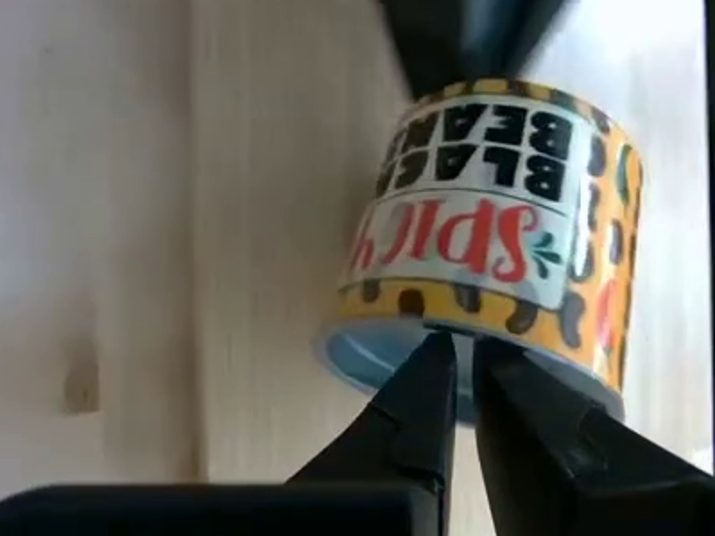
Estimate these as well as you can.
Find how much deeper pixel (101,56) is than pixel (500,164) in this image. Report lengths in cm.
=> 7.3 centimeters
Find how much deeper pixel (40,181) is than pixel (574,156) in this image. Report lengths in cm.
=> 6.5 centimeters
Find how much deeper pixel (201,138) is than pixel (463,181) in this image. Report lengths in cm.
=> 8.3 centimeters
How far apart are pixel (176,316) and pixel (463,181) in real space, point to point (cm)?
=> 11.5 centimeters
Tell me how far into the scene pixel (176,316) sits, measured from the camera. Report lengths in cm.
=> 19.0 centimeters
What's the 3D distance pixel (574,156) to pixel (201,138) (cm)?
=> 12.5 centimeters
